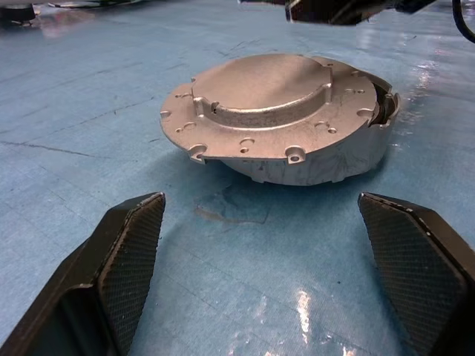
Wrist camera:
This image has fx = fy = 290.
How far is the lid at pixel (260,104) located from the motor housing at pixel (326,159)?
About 1.3 inches, straight-line.
How far does the camera sit from the motor housing at pixel (326,159)?
The motor housing at pixel (326,159) sits about 4.4 inches away.
I'd like the real length of the motor housing at pixel (326,159), please.
Roughly 4.0 inches.
